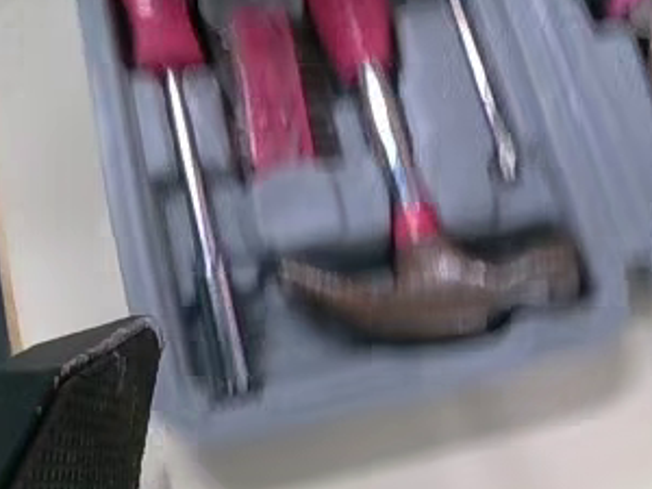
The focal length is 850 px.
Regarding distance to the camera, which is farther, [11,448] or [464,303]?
[464,303]

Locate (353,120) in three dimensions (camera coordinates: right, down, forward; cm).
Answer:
(0.8, -3.3, 23.2)

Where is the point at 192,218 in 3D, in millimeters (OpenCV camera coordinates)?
(-34, -6, 222)

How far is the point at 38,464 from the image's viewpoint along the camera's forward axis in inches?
2.71

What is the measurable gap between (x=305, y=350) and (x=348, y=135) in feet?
0.20

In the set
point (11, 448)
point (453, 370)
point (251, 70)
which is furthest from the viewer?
point (251, 70)

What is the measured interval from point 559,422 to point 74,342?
0.15 m

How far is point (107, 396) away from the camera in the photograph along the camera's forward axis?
87 millimetres

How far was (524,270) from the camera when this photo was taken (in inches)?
8.29

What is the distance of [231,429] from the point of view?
0.659 feet

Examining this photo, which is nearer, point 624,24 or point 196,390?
point 196,390

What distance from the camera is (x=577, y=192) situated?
216 mm

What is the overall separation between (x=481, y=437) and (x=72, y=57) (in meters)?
0.16

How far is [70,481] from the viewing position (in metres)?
0.07

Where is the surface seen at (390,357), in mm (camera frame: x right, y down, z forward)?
(16, 28, 207)

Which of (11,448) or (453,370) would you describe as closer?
(11,448)

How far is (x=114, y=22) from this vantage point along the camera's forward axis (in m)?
0.24

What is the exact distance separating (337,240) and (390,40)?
61 mm

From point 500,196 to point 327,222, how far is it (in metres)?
0.05

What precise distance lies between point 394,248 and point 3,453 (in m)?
0.15

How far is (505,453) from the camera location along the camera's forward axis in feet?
0.68

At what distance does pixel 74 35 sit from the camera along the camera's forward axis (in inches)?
9.95

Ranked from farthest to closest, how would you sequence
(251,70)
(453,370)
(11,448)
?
(251,70) > (453,370) > (11,448)
